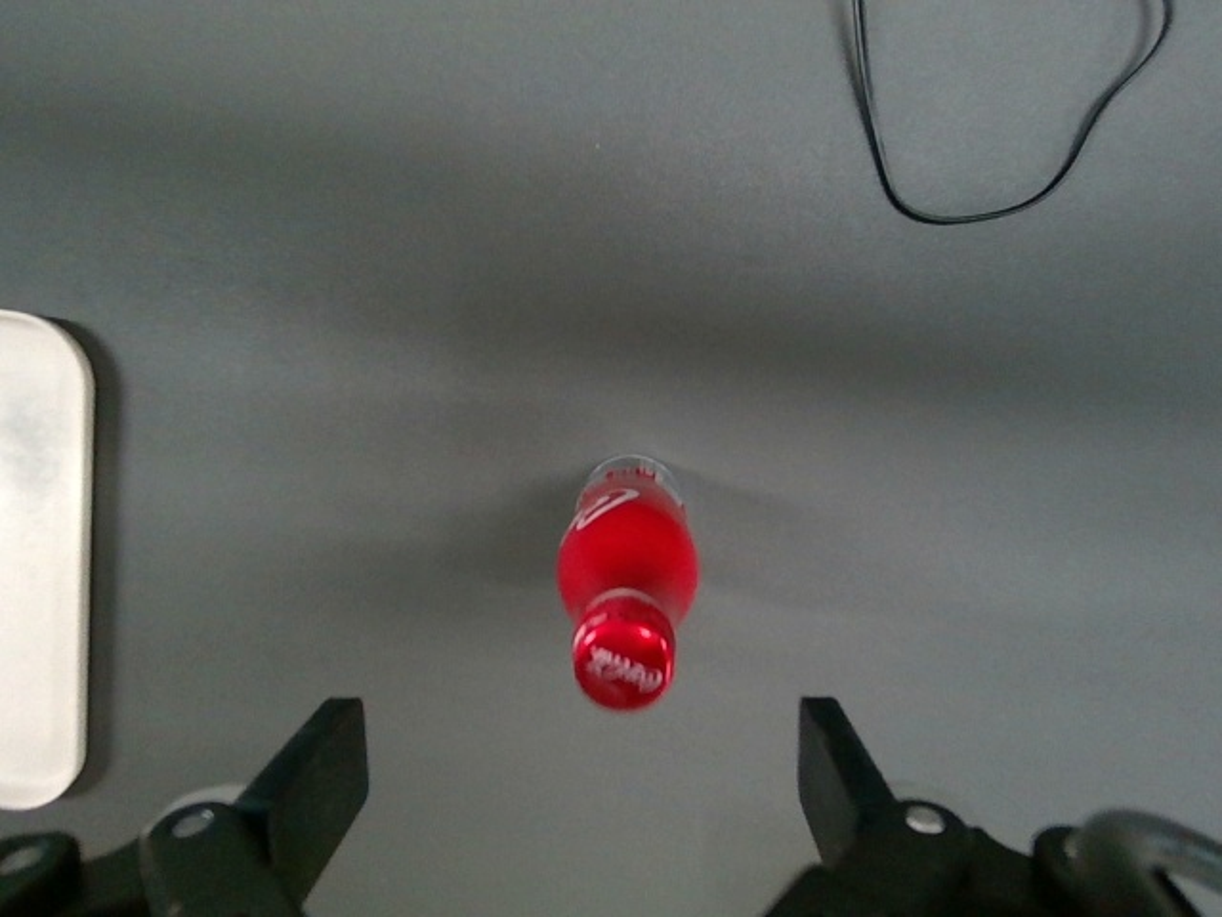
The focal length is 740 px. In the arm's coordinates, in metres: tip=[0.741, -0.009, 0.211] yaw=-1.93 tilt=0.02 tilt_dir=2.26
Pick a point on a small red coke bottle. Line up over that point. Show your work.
Small red coke bottle: at (631, 568)
Spot straight below the gripper: (585, 640)
Gap right in the picture ≈ 0.013 m
Gap up in the picture ≈ 0.008 m
Picture right, in the arm's axes = (cos(yaw), sin(yaw)) = (cos(-1.93), sin(-1.93)) = (-0.352, -0.936)
Picture up, in the arm's axes = (-sin(yaw), cos(yaw)) = (0.936, -0.352)
Move = gap right * picture right + gap up * picture up = 0.013 * (-0.352, -0.936) + 0.008 * (0.936, -0.352) = (0.003, -0.015) m
Target = tip + move = (0.741, -0.009) + (0.003, -0.015) = (0.744, -0.024) m
Distance to move = sqrt(0.003^2 + (-0.015)^2) = 0.015 m
Lined up before moving (within 0.02 m)? 0.015 < 0.02, so yes
